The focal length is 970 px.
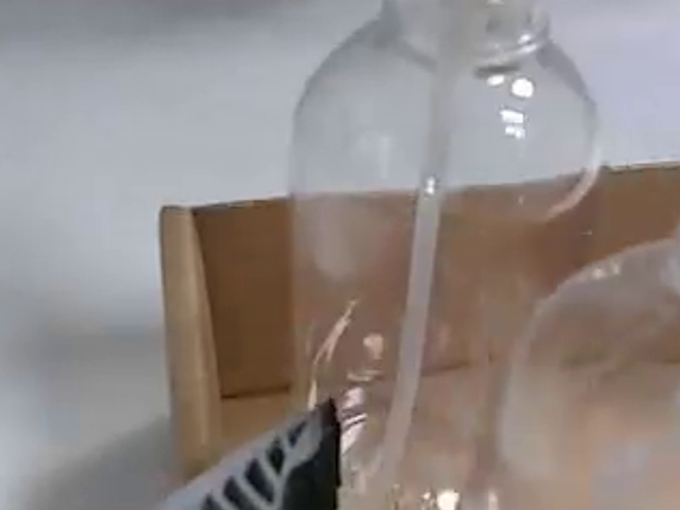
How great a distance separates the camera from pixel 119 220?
0.26 m

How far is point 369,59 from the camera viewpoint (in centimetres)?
13.3

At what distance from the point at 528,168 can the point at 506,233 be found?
0.01 metres

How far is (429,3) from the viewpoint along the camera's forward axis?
121 millimetres

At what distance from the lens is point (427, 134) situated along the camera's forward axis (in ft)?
0.42

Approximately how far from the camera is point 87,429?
0.21 meters

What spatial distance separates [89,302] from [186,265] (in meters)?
0.07

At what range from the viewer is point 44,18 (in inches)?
12.93

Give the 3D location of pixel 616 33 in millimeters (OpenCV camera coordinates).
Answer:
(99, -79, 339)

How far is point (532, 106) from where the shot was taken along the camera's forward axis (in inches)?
4.95

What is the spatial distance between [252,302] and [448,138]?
0.261 feet

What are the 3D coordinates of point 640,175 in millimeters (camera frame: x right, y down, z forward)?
(63, -17, 198)

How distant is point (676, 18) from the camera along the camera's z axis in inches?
13.67

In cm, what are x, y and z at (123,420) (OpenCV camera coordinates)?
(-4.5, 3.5, 20.8)

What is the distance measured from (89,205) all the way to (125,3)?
10.7 centimetres

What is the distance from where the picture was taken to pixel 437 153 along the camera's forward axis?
129 mm
